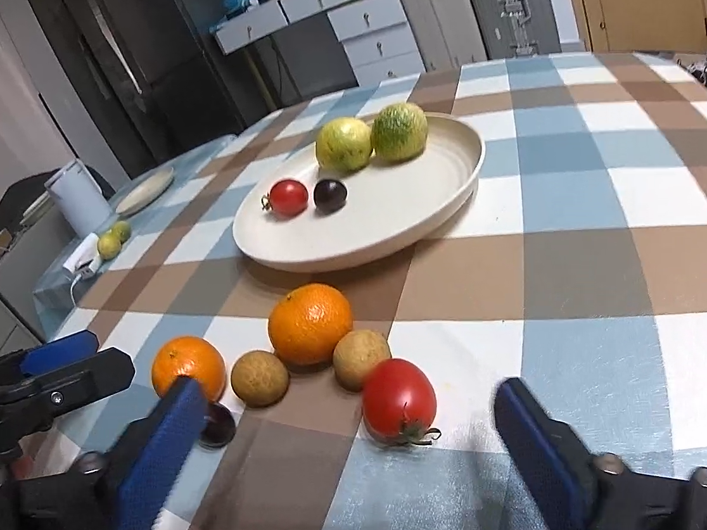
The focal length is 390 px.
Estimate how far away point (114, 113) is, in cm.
237.4
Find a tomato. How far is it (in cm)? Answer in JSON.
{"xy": [399, 399], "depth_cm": 14.1}
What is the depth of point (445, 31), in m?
1.536
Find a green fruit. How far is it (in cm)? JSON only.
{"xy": [402, 125], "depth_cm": 29.7}
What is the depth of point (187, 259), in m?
0.358
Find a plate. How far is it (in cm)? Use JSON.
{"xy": [159, 179], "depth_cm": 99.7}
